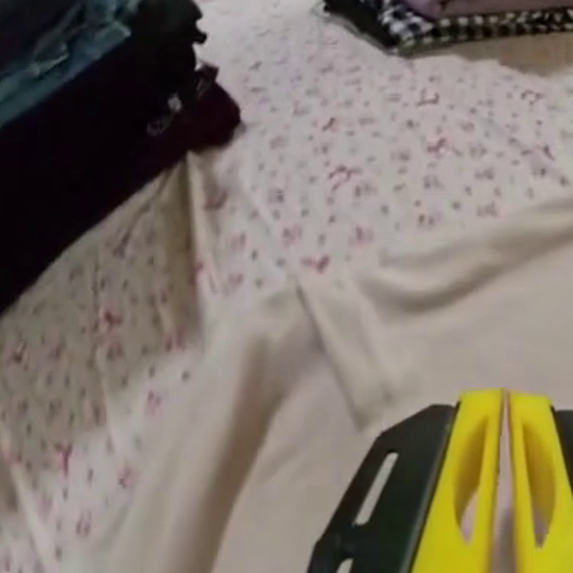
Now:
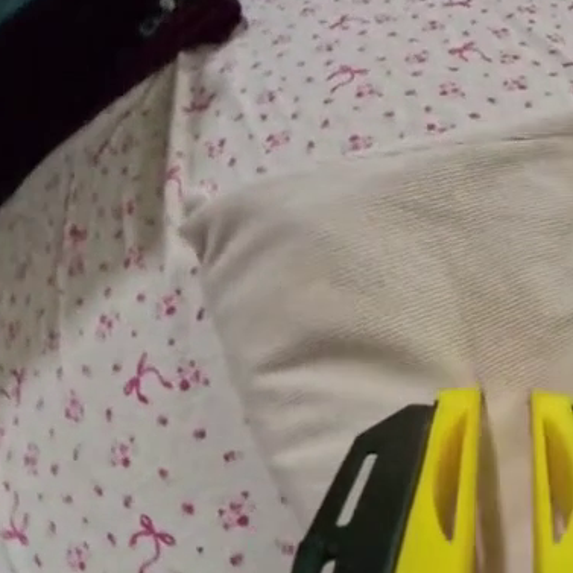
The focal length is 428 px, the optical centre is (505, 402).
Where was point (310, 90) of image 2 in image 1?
[314, 189]
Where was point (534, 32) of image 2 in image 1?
[495, 123]
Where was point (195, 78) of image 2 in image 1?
[205, 177]
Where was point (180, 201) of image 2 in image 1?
[212, 291]
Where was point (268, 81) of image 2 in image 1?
[274, 181]
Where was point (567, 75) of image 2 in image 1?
[527, 161]
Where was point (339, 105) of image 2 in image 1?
[341, 202]
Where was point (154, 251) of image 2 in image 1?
[193, 335]
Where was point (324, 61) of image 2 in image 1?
[322, 162]
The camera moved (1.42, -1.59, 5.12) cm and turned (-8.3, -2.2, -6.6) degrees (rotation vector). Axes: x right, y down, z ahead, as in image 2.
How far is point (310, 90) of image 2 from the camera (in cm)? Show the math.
In image 1: (314, 189)
Lens distortion: too large to triangulate
Depth ~ 24.7 cm
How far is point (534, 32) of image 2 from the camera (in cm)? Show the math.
In image 1: (495, 123)
Lens distortion: too large to triangulate
Depth ~ 28.9 cm
